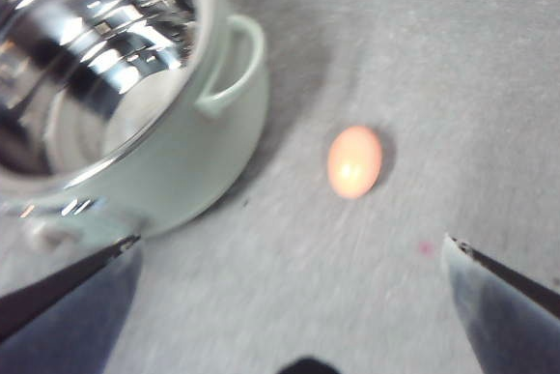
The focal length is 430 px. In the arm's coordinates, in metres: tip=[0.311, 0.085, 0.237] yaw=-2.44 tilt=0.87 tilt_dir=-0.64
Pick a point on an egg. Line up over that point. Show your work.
Egg: pixel (353, 161)
Spot straight below the gripper: (375, 327)
Offset right in the picture ≈ -0.005 m
Offset up in the picture ≈ 0.116 m
Picture right, in the arm's axes = (cos(yaw), sin(yaw)) = (cos(-2.44), sin(-2.44)) = (-0.764, -0.645)
Picture up, in the arm's axes = (-sin(yaw), cos(yaw)) = (0.645, -0.764)
Move = offset right · picture right + offset up · picture up = -0.005 · (-0.764, -0.645) + 0.116 · (0.645, -0.764) = (0.079, -0.085) m
Goal = tip + move = (0.311, 0.085) + (0.079, -0.085) = (0.390, 0.000) m
Length of the move = √(0.079² + (-0.085)²) = 0.116 m
Lined up before moving (within 0.02 m)? 0.116 ≥ 0.02, so no
